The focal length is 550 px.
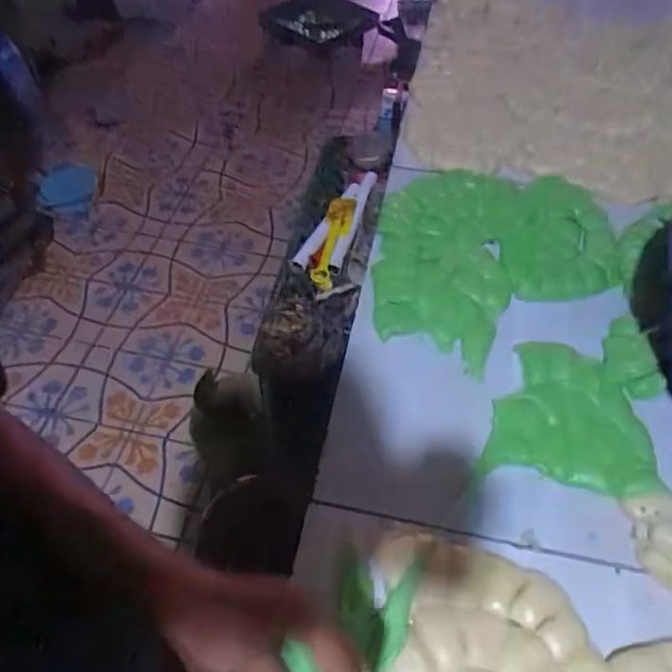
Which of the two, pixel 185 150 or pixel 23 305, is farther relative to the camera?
pixel 185 150

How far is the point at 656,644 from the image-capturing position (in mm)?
433

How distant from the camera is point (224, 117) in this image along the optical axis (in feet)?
8.027

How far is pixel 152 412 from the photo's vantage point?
5.215 ft

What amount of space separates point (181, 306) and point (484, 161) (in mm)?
1296

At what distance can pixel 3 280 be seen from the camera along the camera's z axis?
76.59 inches

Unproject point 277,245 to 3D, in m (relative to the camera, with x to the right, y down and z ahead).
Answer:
(-0.209, -0.324, 1.956)

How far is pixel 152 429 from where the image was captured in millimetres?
1556

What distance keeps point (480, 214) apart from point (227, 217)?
1527 mm

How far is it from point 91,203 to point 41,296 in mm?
417

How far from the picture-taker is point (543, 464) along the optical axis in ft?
1.738

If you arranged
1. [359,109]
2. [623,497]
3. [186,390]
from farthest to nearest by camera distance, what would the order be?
[359,109]
[186,390]
[623,497]

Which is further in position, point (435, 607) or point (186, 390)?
point (186, 390)

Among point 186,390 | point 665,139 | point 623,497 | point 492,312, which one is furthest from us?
point 186,390

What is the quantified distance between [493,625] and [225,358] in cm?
138.8

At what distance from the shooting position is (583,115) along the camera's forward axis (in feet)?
2.853

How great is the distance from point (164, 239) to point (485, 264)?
68.96 inches

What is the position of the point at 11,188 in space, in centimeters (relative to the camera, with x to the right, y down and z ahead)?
(-121.8, -55.3, 206.4)

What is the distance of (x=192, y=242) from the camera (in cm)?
204.1

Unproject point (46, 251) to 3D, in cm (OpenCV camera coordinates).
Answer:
(-107.1, -31.1, 202.9)

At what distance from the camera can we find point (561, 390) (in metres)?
0.566

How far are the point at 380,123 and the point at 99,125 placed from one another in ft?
4.351

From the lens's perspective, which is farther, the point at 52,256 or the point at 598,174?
the point at 52,256
